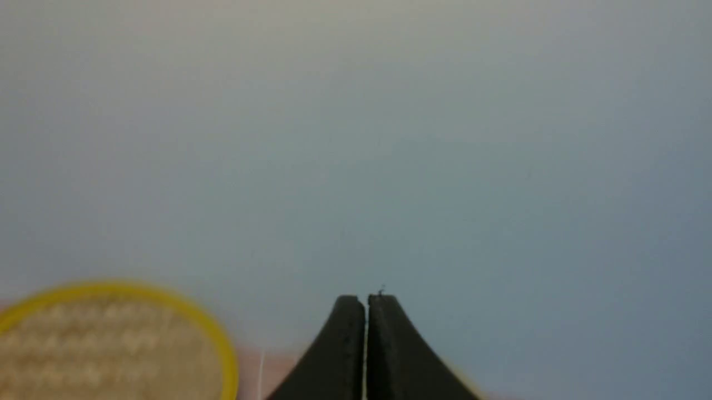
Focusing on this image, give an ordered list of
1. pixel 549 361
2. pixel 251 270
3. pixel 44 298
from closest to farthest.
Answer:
pixel 44 298 < pixel 251 270 < pixel 549 361

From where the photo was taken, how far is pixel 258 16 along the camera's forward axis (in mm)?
521

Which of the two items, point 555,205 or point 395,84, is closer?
point 395,84

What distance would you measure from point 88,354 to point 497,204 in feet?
1.66

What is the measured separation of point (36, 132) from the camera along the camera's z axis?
54.2cm

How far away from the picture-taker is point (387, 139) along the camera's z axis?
58.5cm

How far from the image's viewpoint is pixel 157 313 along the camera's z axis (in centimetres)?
61.4

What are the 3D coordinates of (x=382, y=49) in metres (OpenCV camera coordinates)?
(0.027, -0.171, 0.545)

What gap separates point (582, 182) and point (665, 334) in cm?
31.5

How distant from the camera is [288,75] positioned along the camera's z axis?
54.6 centimetres

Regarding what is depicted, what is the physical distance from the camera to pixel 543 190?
24.87 inches

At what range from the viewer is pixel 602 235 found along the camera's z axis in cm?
66.9

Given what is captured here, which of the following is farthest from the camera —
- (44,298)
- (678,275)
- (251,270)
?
(678,275)

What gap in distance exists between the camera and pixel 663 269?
70.2cm

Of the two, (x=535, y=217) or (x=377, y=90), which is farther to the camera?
(x=535, y=217)

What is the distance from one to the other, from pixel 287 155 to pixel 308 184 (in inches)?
1.67

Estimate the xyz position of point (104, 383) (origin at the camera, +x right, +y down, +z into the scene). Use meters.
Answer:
(-0.270, 0.189, 0.537)

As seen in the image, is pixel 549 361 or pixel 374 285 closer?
pixel 374 285

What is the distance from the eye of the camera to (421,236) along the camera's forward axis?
64.5 centimetres

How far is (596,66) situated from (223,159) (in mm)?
436

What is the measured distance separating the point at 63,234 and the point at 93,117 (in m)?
0.15

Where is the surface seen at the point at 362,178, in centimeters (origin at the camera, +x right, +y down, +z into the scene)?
(0.5, -3.4, 60.2)

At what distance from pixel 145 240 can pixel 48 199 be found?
0.11 m
